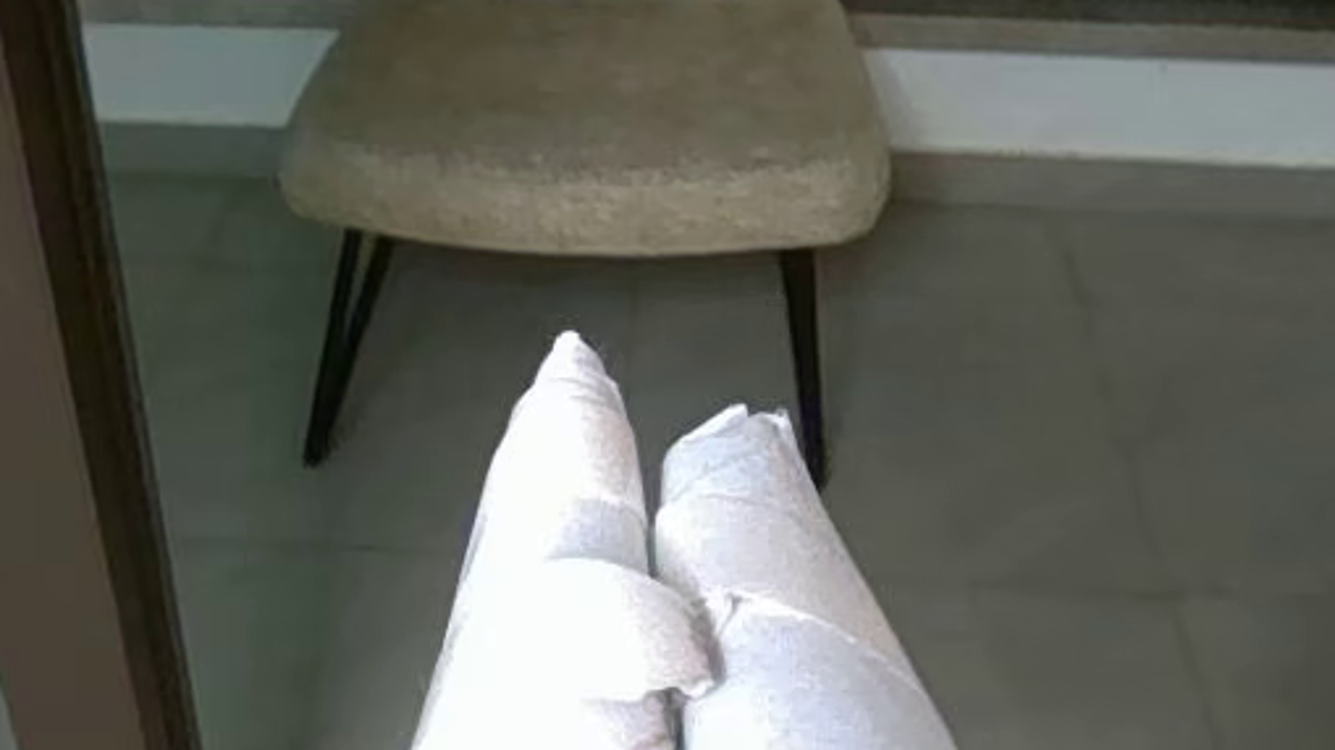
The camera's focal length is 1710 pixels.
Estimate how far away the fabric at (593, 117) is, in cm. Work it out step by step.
Actual size: about 61.9 cm
Endpoints: (298, 111), (881, 124)
Size in the image = sqrt((881 - 298)^2 + (124 - 111)^2) = 583 px
Distance = focal length * actual size / size in the image = 1710 * 61.9 / 583 = 181.6 cm
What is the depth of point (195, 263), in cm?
218.0
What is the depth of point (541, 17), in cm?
200.7
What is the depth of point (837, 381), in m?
2.014
